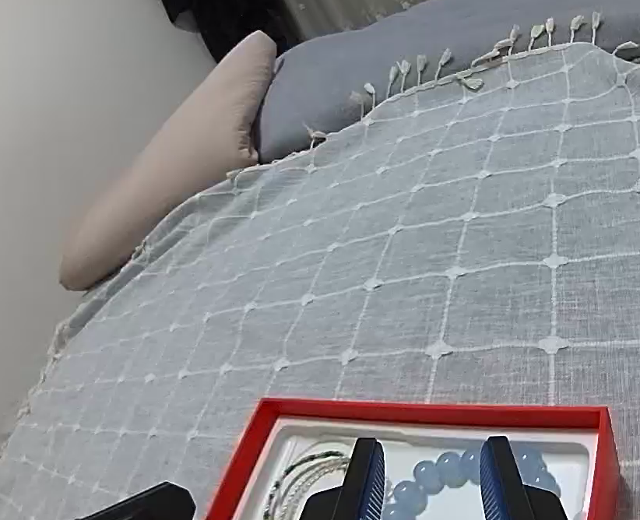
Q: What's the range from the camera to the beige pillow seen at <175, 156>? I need it in inches. Tell me briefly.
A: I'd say 36 inches.
Q: Depth check: is the surface at <158, 233> in front of the surface at <354, 514> from the camera's point of view?
A: No.
Q: Estimate how far from the lens the surface at <46, 118> is. I need it in inches. Tell me briefly.
A: Somewhere near 61 inches.
Q: Depth-wise, the surface at <209, 177> or the surface at <150, 73>: which comes first? Tell me briefly.
A: That's the surface at <209, 177>.
Q: Is the separation between the surface at <322, 285> and the camera under 10 inches?
A: No.
Q: What depth would a depth sensor at the camera report for the surface at <543, 466>? I need it in inches. Tell me briefly.
A: I'd say 6 inches.
Q: If you stretched a string from the surface at <322, 285> straight to the beige pillow seen at <175, 156>, how long would it be? I need it in inches. Tell me briefly.
A: Around 24 inches.
